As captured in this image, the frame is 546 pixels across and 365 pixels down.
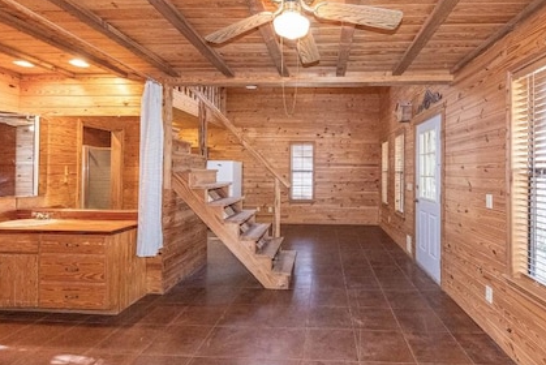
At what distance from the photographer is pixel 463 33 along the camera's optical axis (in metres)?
2.70

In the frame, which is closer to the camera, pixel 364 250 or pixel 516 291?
pixel 516 291

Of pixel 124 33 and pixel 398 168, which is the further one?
pixel 398 168

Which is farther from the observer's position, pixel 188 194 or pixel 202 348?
pixel 188 194

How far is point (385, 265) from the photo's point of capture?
5106mm

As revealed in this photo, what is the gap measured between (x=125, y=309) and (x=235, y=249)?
1.25 m

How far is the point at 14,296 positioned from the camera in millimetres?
3466

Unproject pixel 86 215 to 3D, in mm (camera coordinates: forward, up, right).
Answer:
(4165, -374, -2104)

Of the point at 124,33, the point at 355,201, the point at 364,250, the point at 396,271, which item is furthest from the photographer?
the point at 355,201

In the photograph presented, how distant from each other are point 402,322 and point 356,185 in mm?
5824

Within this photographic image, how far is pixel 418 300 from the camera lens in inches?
146

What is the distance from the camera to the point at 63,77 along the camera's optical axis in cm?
415

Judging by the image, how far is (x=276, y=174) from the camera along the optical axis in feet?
16.7

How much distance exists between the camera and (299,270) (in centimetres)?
492

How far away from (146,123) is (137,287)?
173 cm

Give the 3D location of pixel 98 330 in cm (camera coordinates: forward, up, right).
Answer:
(314, -126, -148)

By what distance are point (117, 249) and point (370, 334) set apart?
96.4 inches

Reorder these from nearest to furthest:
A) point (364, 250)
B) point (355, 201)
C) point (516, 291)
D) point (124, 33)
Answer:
point (516, 291)
point (124, 33)
point (364, 250)
point (355, 201)

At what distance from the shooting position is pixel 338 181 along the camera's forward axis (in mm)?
8889

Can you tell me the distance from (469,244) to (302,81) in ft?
7.56

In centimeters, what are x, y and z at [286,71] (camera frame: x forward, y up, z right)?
(371, 116, 14)

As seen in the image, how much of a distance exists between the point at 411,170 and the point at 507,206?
10.2ft

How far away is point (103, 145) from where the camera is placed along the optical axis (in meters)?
4.92
